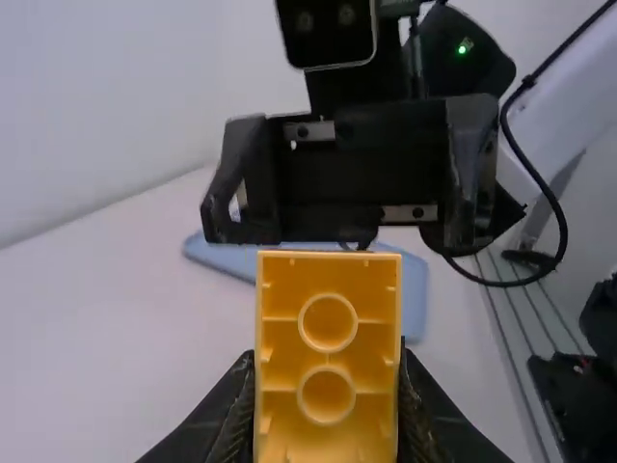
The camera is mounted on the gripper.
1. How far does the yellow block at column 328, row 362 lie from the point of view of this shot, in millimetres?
Approx. 83 mm.
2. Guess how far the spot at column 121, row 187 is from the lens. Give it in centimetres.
Approx. 69.8 cm.
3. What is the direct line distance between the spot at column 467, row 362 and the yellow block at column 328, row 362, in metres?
Approx. 0.492 m.
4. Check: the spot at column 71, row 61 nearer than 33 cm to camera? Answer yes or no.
No.
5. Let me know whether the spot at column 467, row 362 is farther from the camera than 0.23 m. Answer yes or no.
Yes.
